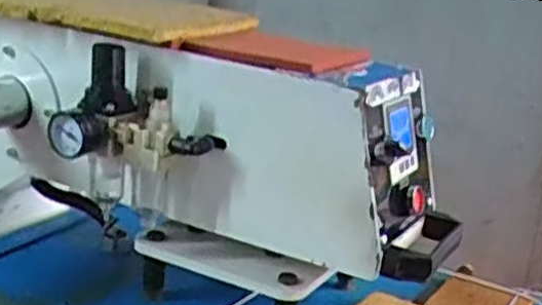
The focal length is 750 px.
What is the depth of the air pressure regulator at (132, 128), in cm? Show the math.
Endpoints: (93, 45), (209, 151)
Physical span: about 13.8 cm
Span in the image = sqrt((209 - 93)^2 + (151 - 45)^2) = 157 px
Distance = focal length * physical span / span in the image = 750 * 13.8 / 157 = 65.9 cm
